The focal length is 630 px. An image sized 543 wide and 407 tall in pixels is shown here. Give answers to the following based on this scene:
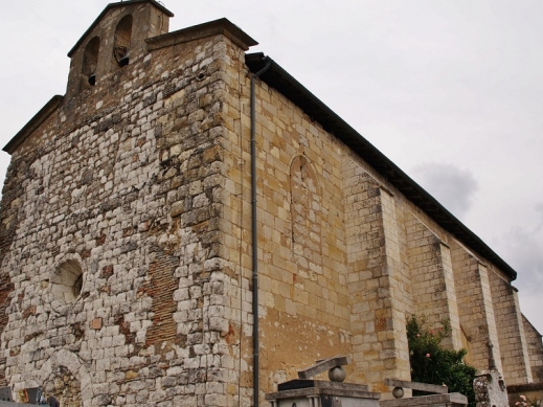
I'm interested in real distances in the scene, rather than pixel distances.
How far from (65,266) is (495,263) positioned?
16488 millimetres

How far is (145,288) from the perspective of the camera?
10.3m

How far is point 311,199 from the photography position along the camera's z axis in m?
12.6

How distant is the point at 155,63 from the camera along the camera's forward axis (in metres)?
12.1

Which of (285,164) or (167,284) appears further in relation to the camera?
(285,164)

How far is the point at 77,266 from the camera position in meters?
12.1

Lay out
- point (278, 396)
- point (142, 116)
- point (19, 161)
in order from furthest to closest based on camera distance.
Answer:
point (19, 161) → point (142, 116) → point (278, 396)

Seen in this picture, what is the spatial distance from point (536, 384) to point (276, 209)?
7938 millimetres

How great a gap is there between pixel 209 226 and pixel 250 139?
2.04 m

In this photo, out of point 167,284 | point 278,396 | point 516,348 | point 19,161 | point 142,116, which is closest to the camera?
point 278,396

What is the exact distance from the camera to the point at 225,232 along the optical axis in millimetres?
9821

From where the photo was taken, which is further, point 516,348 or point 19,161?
point 516,348

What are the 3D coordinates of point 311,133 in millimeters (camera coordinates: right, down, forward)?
(827, -1463, 13286)

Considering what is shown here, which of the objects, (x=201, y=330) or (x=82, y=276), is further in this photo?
(x=82, y=276)

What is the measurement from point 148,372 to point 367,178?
250 inches

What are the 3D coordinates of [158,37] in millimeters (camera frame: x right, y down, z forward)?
(-2175, -3203, 12124)

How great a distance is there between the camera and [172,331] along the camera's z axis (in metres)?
9.68

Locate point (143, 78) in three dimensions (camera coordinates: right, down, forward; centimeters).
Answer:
(-248, -242, 1224)

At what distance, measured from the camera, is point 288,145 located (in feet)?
40.4

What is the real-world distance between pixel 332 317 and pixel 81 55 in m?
8.15

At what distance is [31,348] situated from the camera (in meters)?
11.9

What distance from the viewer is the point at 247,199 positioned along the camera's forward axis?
10.6 meters

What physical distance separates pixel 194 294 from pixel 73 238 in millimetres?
3730
